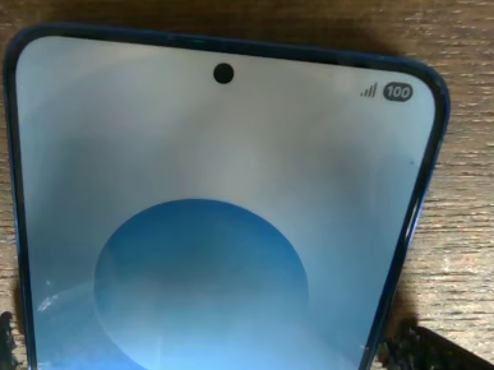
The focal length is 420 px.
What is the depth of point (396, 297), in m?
0.094
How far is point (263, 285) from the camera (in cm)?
8.3
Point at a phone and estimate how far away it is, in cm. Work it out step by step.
Location: (224, 158)
Edge pixels: (17, 225), (414, 225)
Size in the image = 414 − 17 = 397 px
Physical size ≈ 7.7 cm
Distance = focal length × physical size ÷ size in the image = 420 × 7.7 ÷ 397 = 8.1 cm
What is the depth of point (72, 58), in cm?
7.0
